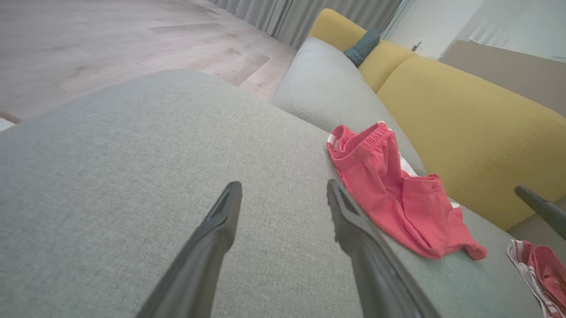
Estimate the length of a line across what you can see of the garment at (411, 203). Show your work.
Actual size ≈ 26.5 cm
Endpoints: (334, 128), (458, 249)
Size in the image = sqrt((458 - 334)^2 + (249 - 128)^2) = 173 px
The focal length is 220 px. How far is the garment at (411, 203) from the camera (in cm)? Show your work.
Depth = focal length * actual size / size in the image = 220 * 26.5 / 173 = 33.7 cm
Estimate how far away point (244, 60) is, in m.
1.827
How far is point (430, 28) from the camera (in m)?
1.901
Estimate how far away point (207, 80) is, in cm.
42.8
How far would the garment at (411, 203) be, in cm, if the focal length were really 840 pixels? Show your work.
Depth = focal length * actual size / size in the image = 840 * 26.5 / 173 = 128.7 cm
